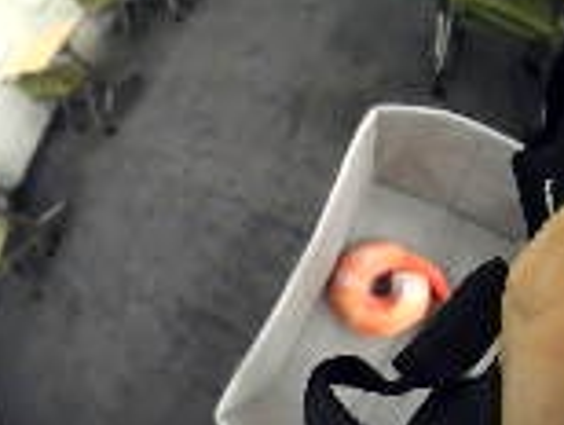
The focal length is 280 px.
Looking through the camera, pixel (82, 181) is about 64.6 inches away.
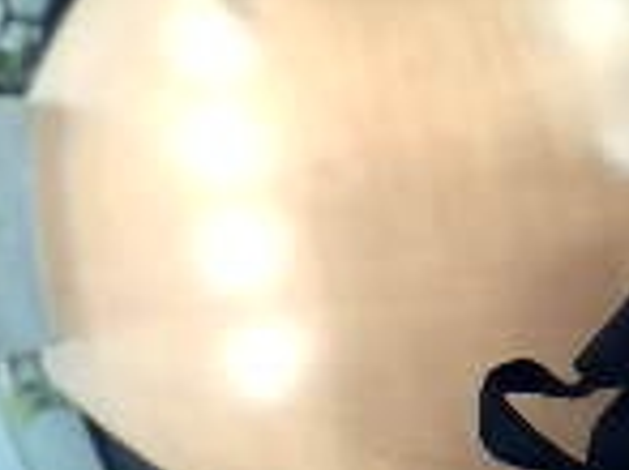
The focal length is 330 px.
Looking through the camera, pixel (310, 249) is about 4.9 inches away.
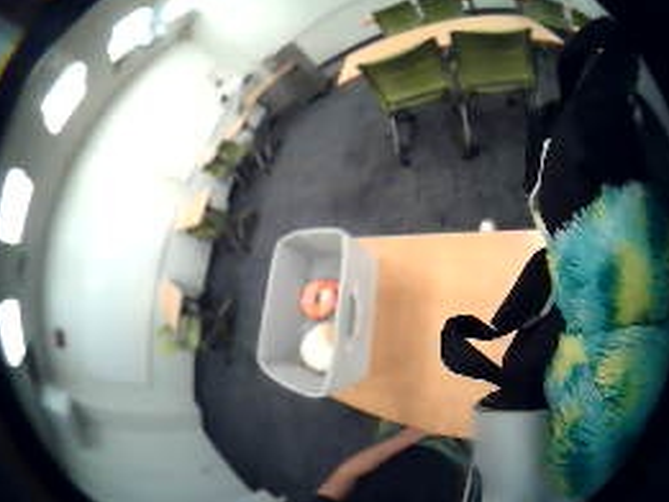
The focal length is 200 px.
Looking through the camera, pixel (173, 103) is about 70.2 inches away.
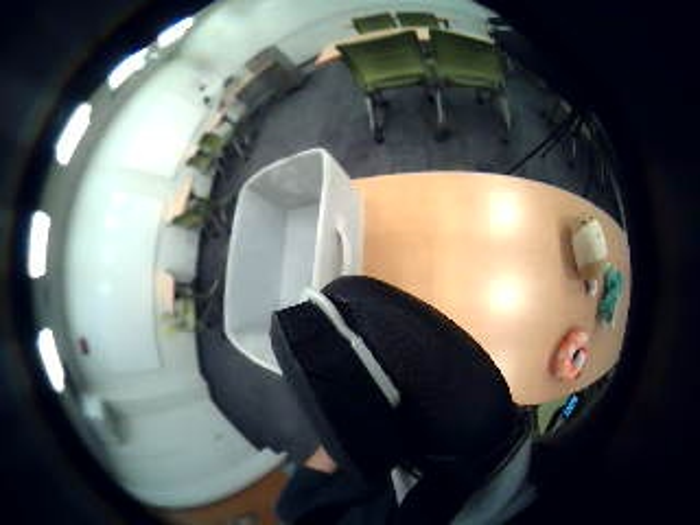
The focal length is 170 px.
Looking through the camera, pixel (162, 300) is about 58.6 inches away.
